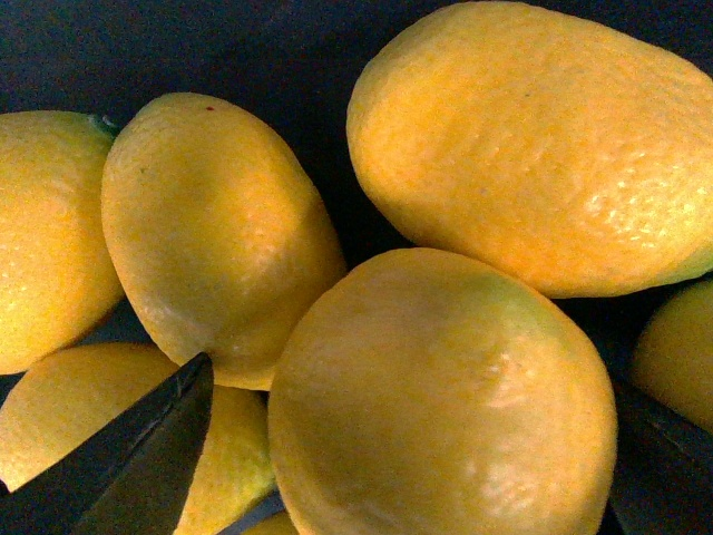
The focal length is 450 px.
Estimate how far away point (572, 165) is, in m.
0.070
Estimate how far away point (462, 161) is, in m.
0.077
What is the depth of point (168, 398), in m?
0.081
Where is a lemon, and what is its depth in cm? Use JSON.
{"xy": [446, 402], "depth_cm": 6.1}
